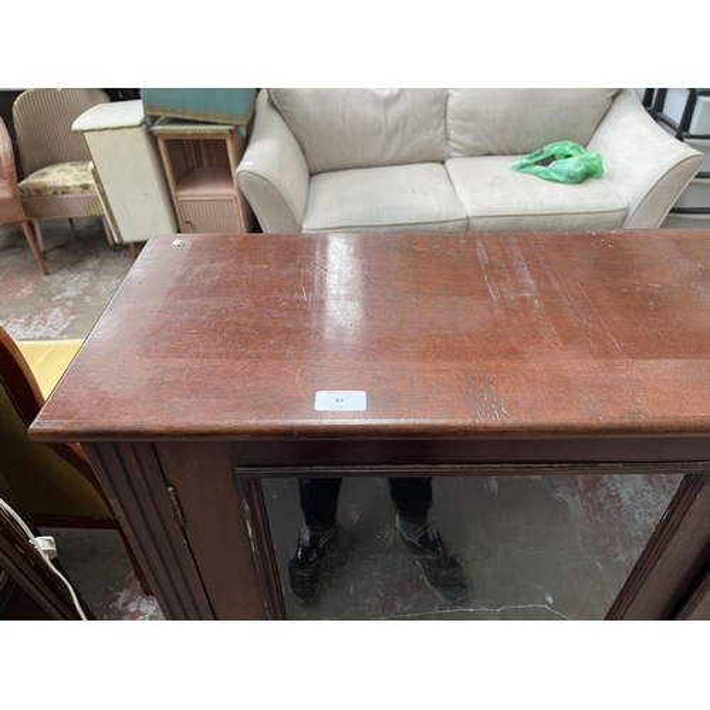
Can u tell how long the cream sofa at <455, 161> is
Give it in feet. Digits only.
5.8
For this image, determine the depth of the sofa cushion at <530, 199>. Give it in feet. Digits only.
8.6
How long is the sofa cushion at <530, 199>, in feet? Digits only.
2.1
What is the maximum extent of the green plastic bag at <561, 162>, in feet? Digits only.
1.1
